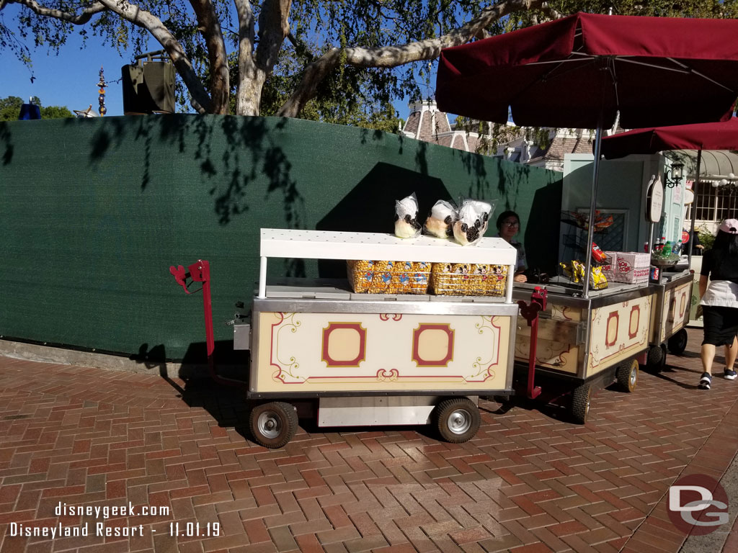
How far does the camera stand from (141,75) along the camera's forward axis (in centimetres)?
628

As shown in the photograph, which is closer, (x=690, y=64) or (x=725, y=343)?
(x=690, y=64)

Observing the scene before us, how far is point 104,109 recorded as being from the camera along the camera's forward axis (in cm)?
1098

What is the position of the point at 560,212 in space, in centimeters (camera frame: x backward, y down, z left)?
(-824, -93, -279)

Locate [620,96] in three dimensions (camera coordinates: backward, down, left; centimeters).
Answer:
(-558, -177, -248)

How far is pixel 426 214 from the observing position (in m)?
6.37

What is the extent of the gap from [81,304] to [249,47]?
3.65 meters

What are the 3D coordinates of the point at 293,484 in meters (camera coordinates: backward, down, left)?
(-3.47, 1.28, 0.46)

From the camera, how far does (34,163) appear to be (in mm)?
5730

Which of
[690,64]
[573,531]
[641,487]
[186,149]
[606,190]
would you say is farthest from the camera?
[606,190]

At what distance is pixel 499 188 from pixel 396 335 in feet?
13.3

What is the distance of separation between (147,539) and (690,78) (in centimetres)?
540

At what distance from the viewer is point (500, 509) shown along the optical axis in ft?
10.7

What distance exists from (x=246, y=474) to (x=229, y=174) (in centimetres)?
287

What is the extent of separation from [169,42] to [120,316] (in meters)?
3.78

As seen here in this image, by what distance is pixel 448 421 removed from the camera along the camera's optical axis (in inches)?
164

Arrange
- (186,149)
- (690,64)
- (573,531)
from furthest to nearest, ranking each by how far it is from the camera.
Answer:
1. (186,149)
2. (690,64)
3. (573,531)

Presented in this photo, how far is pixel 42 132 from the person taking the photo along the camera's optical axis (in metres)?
5.65

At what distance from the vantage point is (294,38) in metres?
9.65

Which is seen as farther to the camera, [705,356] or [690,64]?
[705,356]

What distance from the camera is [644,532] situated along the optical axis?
309 cm

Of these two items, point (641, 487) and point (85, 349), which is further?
point (85, 349)

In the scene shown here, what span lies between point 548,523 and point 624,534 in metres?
0.39
